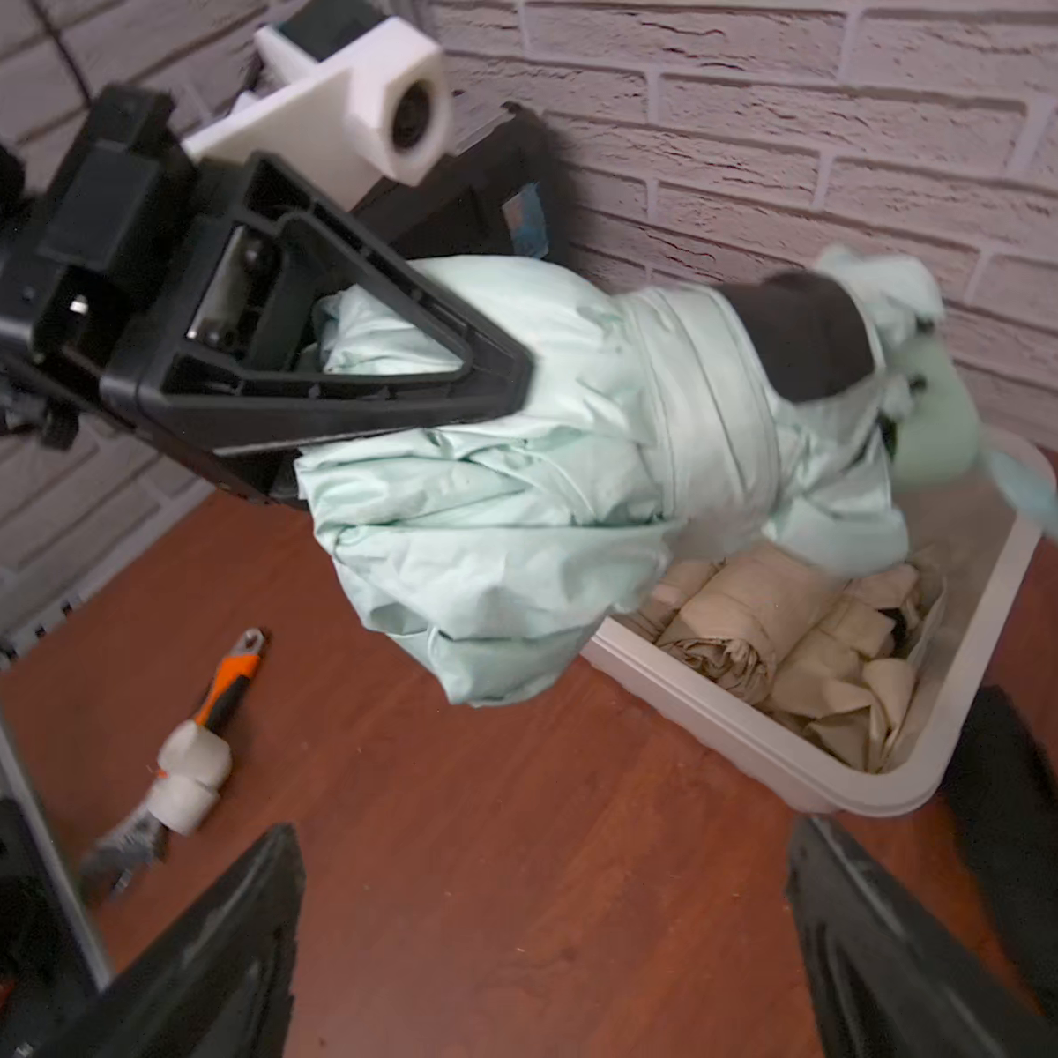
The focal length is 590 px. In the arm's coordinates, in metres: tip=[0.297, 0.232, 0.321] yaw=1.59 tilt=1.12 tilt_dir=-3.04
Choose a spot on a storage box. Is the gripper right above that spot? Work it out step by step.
Storage box: at (742, 739)
Going straight down, the gripper lands at: (647, 963)
Error right in the picture ≈ 0.055 m
Error up in the picture ≈ 0.072 m
Picture right, in the arm's axes = (cos(yaw), sin(yaw)) = (cos(1.59), sin(1.59)) = (-0.019, 1.000)
Picture up, in the arm's axes = (-sin(yaw), cos(yaw)) = (-1.000, -0.019)
Move = error right × picture right + error up × picture up = 0.055 × (-0.019, 1.000) + 0.072 × (-1.000, -0.019) = (-0.073, 0.054) m
New position = tip + move = (0.297, 0.232) + (-0.073, 0.054) = (0.224, 0.286) m
Length of the move = √((-0.073)² + 0.054²) = 0.091 m
Lined up (within 0.02 m)? 0.091 ≥ 0.02, so no
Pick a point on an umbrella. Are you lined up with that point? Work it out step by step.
Umbrella: at (561, 441)
Going straight down, the gripper lands at: (647, 963)
Error right in the picture ≈ 0.000 m
Error up in the picture ≈ 0.094 m
Picture right, in the arm's axes = (cos(yaw), sin(yaw)) = (cos(1.59), sin(1.59)) = (-0.019, 1.000)
Picture up, in the arm's axes = (-sin(yaw), cos(yaw)) = (-1.000, -0.019)
Move = error right × picture right + error up × picture up = 0.000 × (-0.019, 1.000) + 0.094 × (-1.000, -0.019) = (-0.094, -0.002) m
New position = tip + move = (0.297, 0.232) + (-0.094, -0.002) = (0.203, 0.230) m
Length of the move = √((-0.094)² + (-0.002)²) = 0.094 m
Lined up (within 0.02 m)? 0.094 ≥ 0.02, so no
